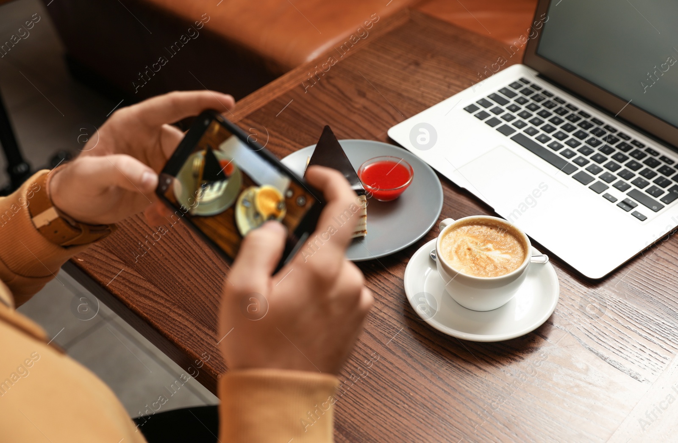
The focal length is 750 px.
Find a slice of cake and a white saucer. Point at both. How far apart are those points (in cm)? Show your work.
Slice of cake: pixel (344, 167), depth ≈ 81.3 cm
White saucer: pixel (477, 321), depth ≈ 74.0 cm
Difference across the image ≈ 20.5 cm
Depth difference = 81.3 - 74.0 = 7.3 cm
Distance = √(difference across the image² + depth difference²) = √(20.5² + 7.3²) = 21.8 cm
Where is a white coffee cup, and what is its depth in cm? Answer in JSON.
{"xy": [476, 284], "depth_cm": 71.1}
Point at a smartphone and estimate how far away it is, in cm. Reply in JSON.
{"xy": [234, 188], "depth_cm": 66.7}
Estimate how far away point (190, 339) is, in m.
0.750
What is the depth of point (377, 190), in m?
0.857
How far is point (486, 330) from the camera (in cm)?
72.8
